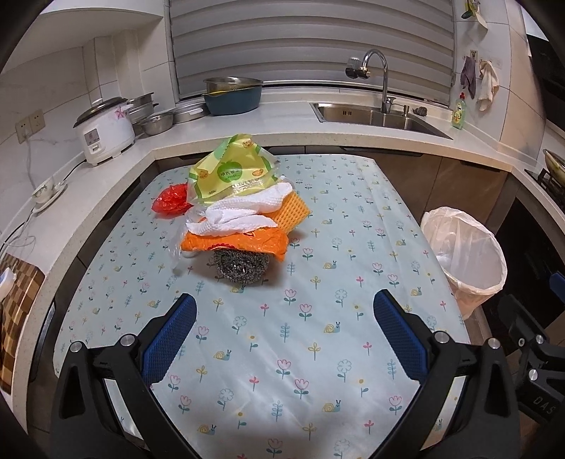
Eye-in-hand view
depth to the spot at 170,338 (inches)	3.1
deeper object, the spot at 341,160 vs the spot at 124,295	spot at 341,160
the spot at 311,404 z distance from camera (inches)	6.8
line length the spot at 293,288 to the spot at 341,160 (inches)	16.7
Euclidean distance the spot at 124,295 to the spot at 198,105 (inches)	35.5
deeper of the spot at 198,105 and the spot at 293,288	spot at 198,105
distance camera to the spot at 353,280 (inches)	11.4
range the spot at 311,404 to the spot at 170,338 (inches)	7.2
